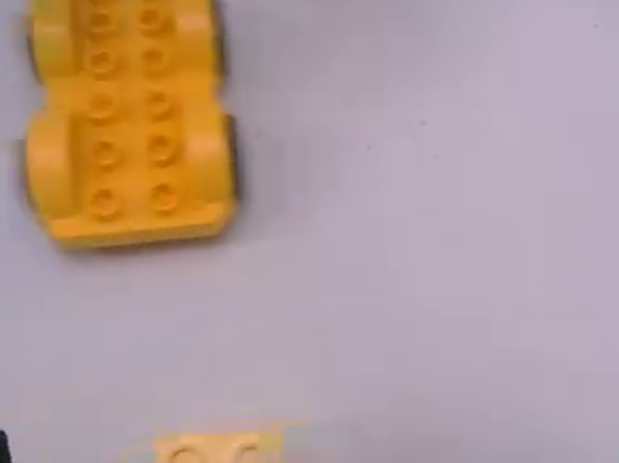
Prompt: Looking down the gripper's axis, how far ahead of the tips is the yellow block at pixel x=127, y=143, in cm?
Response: Approximately 10.9 cm

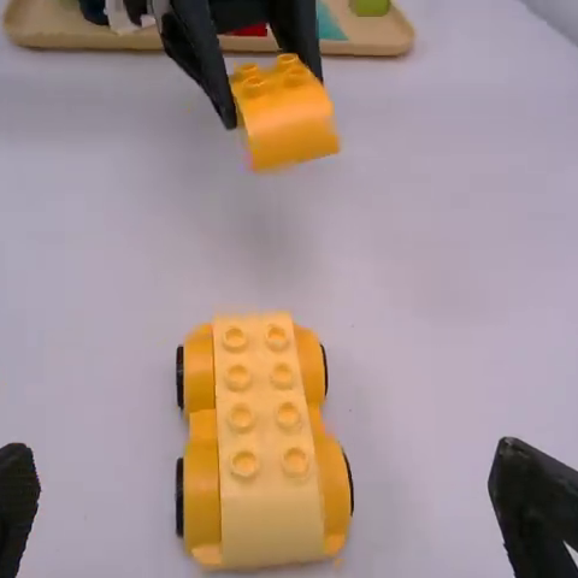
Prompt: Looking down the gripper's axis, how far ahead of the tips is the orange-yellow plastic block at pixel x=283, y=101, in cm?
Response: Approximately 11.2 cm

